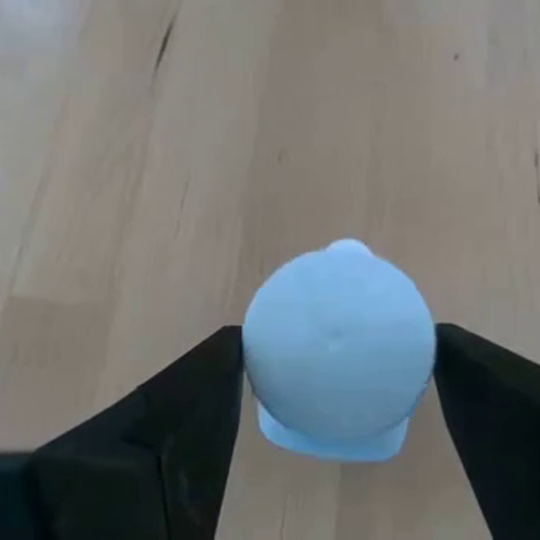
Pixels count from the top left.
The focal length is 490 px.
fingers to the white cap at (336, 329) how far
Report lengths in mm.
16 mm
